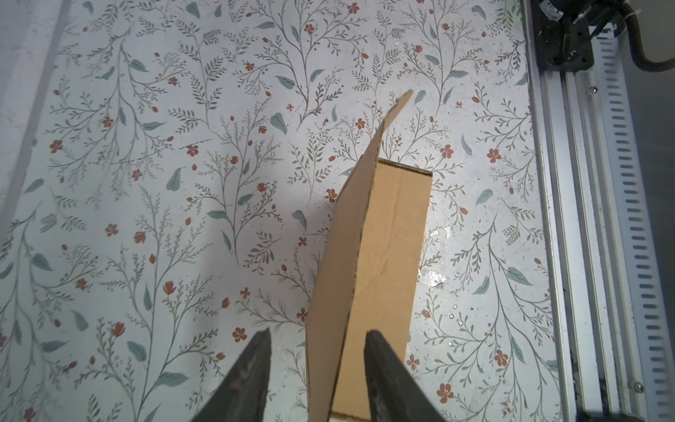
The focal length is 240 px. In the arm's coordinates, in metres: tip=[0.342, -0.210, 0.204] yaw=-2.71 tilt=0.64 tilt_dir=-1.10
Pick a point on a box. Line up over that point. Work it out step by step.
Box: at (373, 279)
Where the gripper would land: (326, 281)
Gap right in the picture ≈ 0.030 m
Gap up in the picture ≈ 0.018 m
Picture right, in the arm's axes = (cos(yaw), sin(yaw)) = (cos(-2.71), sin(-2.71)) = (-0.908, -0.418)
Picture up, in the arm's axes = (-sin(yaw), cos(yaw)) = (0.418, -0.908)
Move = gap right × picture right + gap up × picture up = 0.030 × (-0.908, -0.418) + 0.018 × (0.418, -0.908) = (-0.020, -0.029) m
New position = tip + move = (0.342, -0.210) + (-0.020, -0.029) = (0.322, -0.239) m
Distance to move = √((-0.020)² + (-0.029)²) = 0.035 m
Already lined up (within 0.02 m)? 0.035 ≥ 0.02, so no
